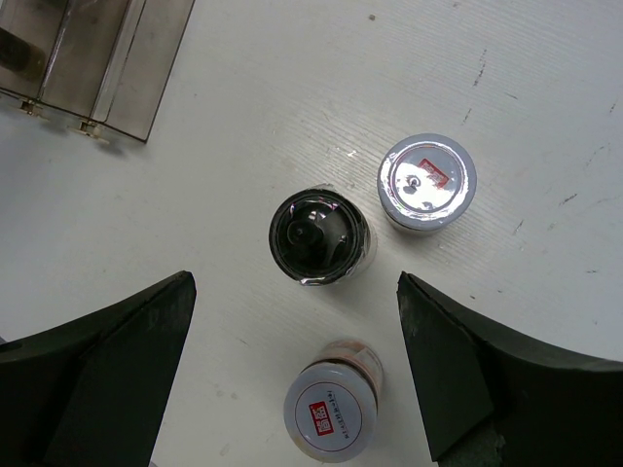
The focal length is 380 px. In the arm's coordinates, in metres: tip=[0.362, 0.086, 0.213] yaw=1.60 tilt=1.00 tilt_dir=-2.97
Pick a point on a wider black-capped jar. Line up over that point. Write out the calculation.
Wider black-capped jar: pixel (321, 237)
Spot straight below the gripper: (333, 279)
Error right in the picture ≈ -0.006 m
Error up in the picture ≈ 0.026 m
Picture right, in the arm's axes = (cos(yaw), sin(yaw)) = (cos(1.60), sin(1.60)) = (-0.029, 1.000)
Picture up, in the arm's axes = (-sin(yaw), cos(yaw)) = (-1.000, -0.029)
Move = error right × picture right + error up × picture up = -0.006 × (-0.029, 1.000) + 0.026 × (-1.000, -0.029) = (-0.026, -0.007) m
Goal = tip + move = (0.362, 0.086) + (-0.026, -0.007) = (0.336, 0.079) m
Distance to move = √((-0.026)² + (-0.007)²) = 0.027 m
Already lined up (within 0.02 m)? 0.027 ≥ 0.02, so no
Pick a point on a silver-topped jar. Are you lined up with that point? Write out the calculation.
Silver-topped jar: pixel (426, 174)
Spot straight below the gripper: (333, 279)
Error right in the picture ≈ 0.058 m
Error up in the picture ≈ 0.067 m
Picture right, in the arm's axes = (cos(yaw), sin(yaw)) = (cos(1.60), sin(1.60)) = (-0.029, 1.000)
Picture up, in the arm's axes = (-sin(yaw), cos(yaw)) = (-1.000, -0.029)
Move = error right × picture right + error up × picture up = 0.058 × (-0.029, 1.000) + 0.067 × (-1.000, -0.029) = (-0.069, 0.056) m
Goal = tip + move = (0.362, 0.086) + (-0.069, 0.056) = (0.293, 0.142) m
Distance to move = √((-0.069)² + 0.056²) = 0.089 m
Lined up (within 0.02 m)? 0.089 ≥ 0.02, so no
